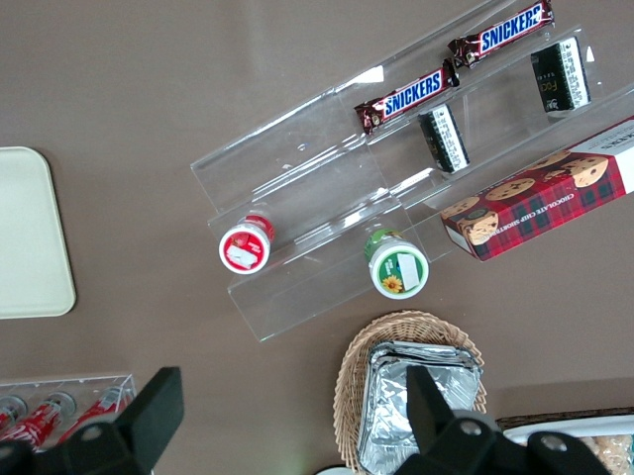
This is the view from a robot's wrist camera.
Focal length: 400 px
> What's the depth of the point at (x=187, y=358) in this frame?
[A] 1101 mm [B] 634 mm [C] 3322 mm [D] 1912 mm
B
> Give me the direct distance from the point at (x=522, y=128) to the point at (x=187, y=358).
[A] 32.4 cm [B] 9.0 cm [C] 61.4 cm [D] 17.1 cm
C
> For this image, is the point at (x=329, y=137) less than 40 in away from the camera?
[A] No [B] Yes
B
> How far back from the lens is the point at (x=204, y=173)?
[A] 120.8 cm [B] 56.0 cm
B
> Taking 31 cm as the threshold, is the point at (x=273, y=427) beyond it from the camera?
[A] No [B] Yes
B
